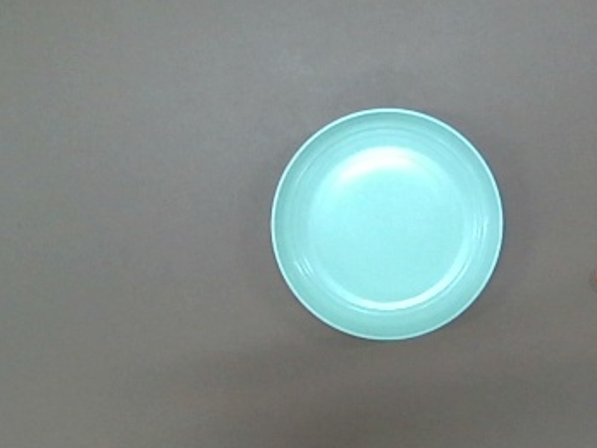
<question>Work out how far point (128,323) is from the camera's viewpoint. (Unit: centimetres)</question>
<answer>61.6 cm.</answer>
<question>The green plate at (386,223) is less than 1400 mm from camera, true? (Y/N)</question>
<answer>Y.</answer>
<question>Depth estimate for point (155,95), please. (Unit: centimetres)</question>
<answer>60.0 cm.</answer>
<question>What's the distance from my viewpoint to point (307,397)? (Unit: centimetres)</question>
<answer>60.6 cm.</answer>
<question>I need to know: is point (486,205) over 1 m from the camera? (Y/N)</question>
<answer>N.</answer>
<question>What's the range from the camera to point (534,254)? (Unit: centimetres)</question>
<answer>57.8 cm.</answer>
